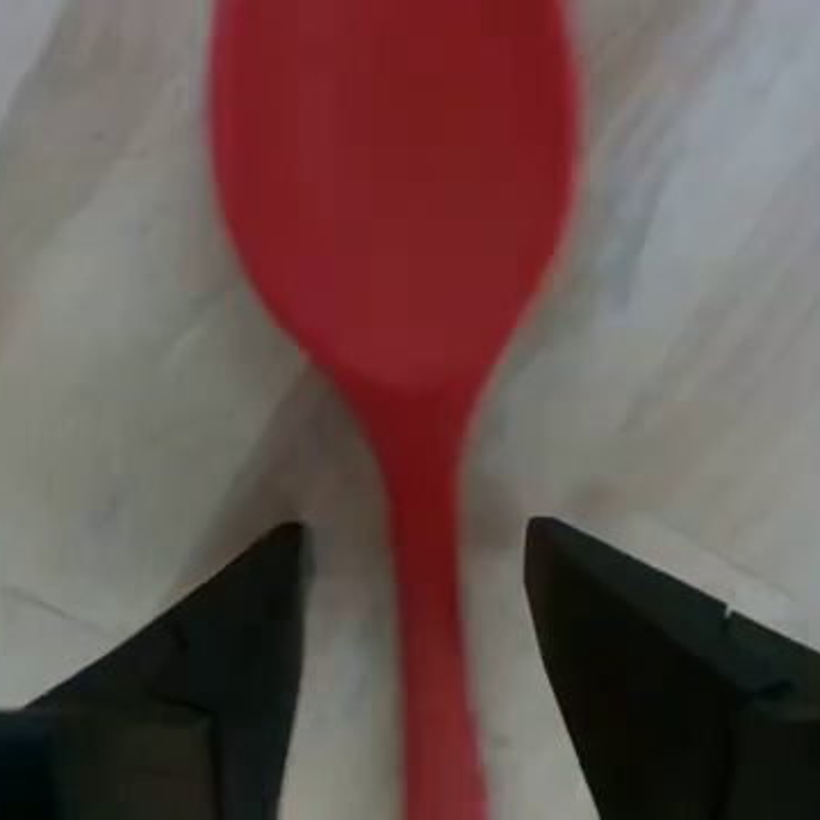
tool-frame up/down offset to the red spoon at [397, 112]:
Up 60 mm.
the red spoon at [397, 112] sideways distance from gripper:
Left 3 mm.
